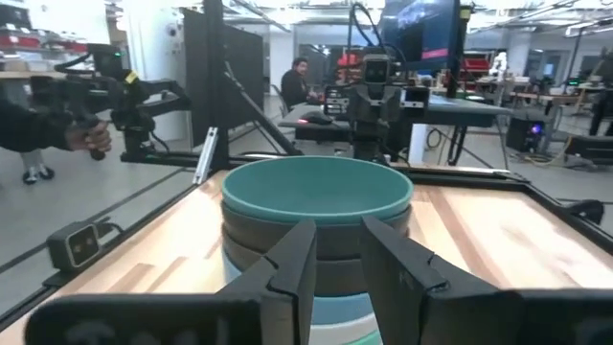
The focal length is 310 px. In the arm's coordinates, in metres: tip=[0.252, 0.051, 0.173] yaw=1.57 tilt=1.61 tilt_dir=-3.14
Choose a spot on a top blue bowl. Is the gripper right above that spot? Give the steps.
Top blue bowl: at (327, 190)
Spot straight below the gripper: below the image
Offset right in the image ≈ 0.014 m
Offset up in the image ≈ 0.191 m
Image right, in the arm's axes = (cos(yaw), sin(yaw)) = (cos(1.57), sin(1.57)) = (0.001, 1.000)
Image up, in the arm's axes = (-sin(yaw), cos(yaw)) = (-1.000, 0.001)
Move = offset right × image right + offset up × image up = 0.014 × (0.001, 1.000) + 0.191 × (-1.000, 0.001) = (-0.191, 0.014) m
Goal = tip + move = (0.252, 0.051) + (-0.191, 0.014) = (0.061, 0.065) m
Distance to move = √((-0.191)² + 0.014²) = 0.192 m
Lined up (within 0.02 m)? 0.192 ≥ 0.02, so no
